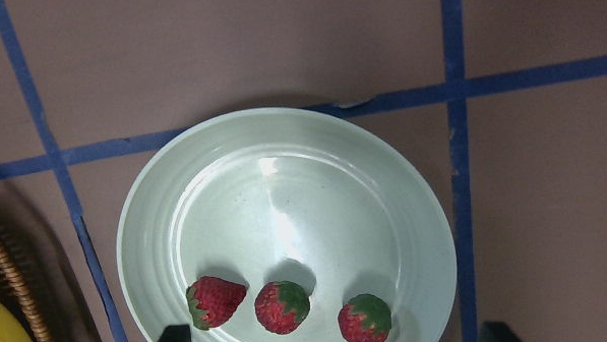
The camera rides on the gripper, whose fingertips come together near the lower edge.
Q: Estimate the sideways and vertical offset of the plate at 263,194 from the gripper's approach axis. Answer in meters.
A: To center the plate at 263,194 on the tool axis, the gripper moves 0.04 meters left and 0.03 meters up.
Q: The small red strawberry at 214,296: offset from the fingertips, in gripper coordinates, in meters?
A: Using the gripper's own axes, the move from the fingertips to the small red strawberry at 214,296 is 0.07 meters left, 0.03 meters down and 0.12 meters forward.
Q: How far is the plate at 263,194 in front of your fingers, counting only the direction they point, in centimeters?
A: The approach depth from the fingertips to the plate at 263,194 is about 12 centimeters.
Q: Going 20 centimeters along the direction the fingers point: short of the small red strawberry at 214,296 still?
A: no
